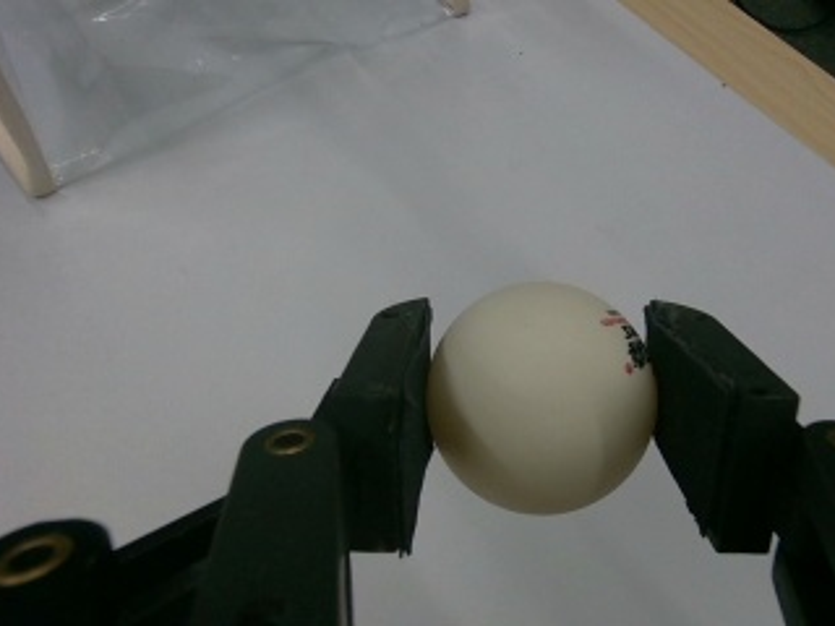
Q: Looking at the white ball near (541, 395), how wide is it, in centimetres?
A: 3.8 cm
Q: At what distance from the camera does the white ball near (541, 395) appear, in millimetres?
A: 85 mm
